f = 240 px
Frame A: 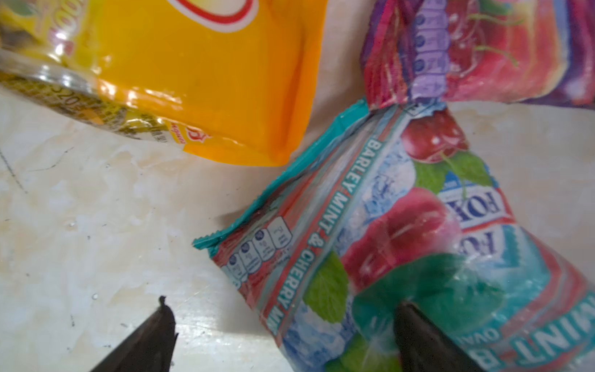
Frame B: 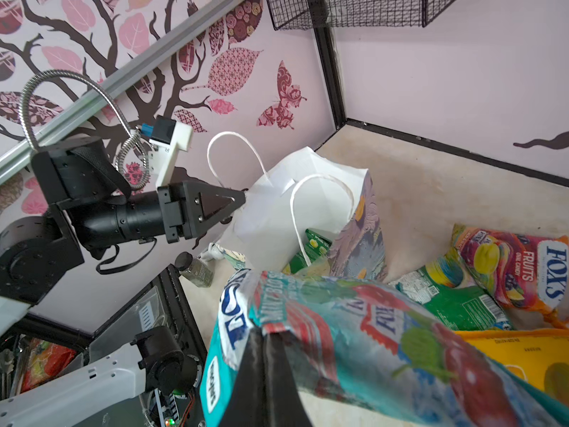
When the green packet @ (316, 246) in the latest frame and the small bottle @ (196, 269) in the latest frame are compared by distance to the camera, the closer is the green packet.
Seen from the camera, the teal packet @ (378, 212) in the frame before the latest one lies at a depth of 98 mm.
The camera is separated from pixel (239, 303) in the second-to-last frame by 129 mm.
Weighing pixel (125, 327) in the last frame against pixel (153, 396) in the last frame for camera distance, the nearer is pixel (153, 396) in the last frame.
